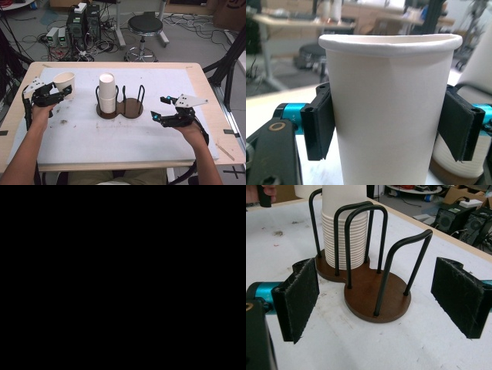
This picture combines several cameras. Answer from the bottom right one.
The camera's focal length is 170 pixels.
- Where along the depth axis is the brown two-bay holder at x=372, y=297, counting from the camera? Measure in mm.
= 260
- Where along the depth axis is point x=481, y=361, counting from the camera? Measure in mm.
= 212
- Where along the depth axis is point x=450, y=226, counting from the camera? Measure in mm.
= 1488
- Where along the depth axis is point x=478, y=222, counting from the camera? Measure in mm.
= 1480
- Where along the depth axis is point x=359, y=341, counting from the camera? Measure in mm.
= 216
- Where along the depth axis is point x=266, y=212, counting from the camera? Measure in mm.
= 477
